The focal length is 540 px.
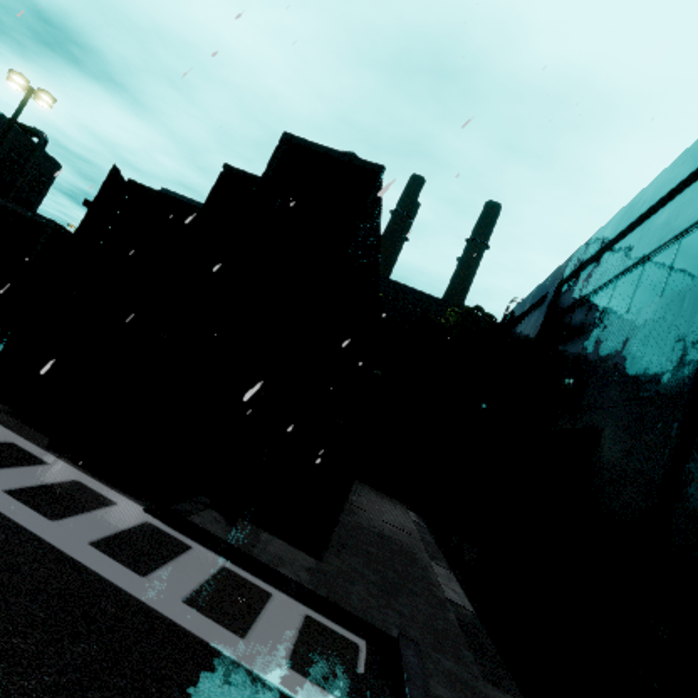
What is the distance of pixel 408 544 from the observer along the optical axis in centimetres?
1731

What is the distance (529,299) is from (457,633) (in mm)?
16319

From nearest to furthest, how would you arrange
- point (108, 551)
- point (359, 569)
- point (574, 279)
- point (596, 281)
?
1. point (108, 551)
2. point (359, 569)
3. point (596, 281)
4. point (574, 279)

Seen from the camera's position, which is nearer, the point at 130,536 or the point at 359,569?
the point at 130,536

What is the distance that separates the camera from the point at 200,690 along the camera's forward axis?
511cm

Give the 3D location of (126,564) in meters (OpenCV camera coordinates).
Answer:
(-2.81, 2.65, 6.71)

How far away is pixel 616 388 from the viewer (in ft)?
37.1

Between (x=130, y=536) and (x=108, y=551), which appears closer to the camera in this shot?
(x=108, y=551)

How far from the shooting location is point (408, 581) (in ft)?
40.8

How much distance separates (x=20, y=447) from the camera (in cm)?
877

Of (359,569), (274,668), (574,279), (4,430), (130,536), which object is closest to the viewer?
(274,668)

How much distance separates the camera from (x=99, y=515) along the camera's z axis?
773 centimetres

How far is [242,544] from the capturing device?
8972 millimetres

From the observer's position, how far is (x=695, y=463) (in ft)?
25.4

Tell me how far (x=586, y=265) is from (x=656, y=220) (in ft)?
14.5

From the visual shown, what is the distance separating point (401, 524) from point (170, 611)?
15632 millimetres

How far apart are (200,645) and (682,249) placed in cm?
1100

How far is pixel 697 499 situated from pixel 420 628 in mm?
4677

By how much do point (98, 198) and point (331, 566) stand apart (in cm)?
824

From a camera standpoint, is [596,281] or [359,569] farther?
[596,281]

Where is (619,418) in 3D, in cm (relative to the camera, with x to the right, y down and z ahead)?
(483, 119, 1058)

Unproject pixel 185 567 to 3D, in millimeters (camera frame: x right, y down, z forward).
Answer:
(-2316, 2993, 7558)

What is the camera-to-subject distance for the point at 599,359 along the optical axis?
12.9 m
